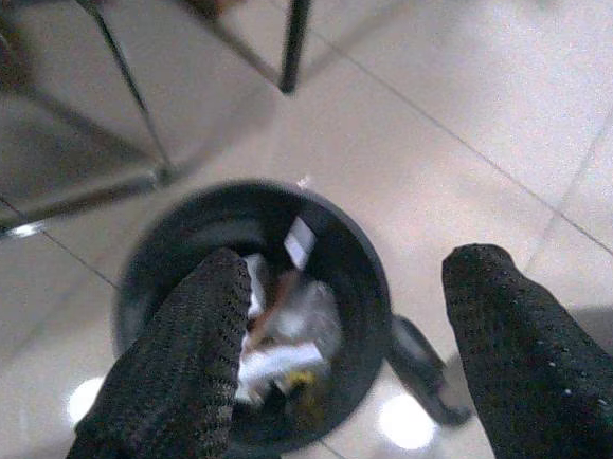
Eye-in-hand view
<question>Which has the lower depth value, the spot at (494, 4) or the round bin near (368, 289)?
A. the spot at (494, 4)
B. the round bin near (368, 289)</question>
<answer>B. the round bin near (368, 289)</answer>
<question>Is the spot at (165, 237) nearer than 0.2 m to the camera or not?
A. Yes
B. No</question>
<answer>B. No</answer>
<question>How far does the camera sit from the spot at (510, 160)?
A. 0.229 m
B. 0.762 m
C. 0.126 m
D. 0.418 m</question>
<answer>B. 0.762 m</answer>
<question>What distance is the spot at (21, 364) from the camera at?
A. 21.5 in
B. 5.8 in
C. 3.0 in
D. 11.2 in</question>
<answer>A. 21.5 in</answer>
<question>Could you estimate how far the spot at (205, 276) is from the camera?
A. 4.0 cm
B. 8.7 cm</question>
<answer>B. 8.7 cm</answer>
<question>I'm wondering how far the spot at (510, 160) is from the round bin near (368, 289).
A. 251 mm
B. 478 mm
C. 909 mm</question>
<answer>B. 478 mm</answer>
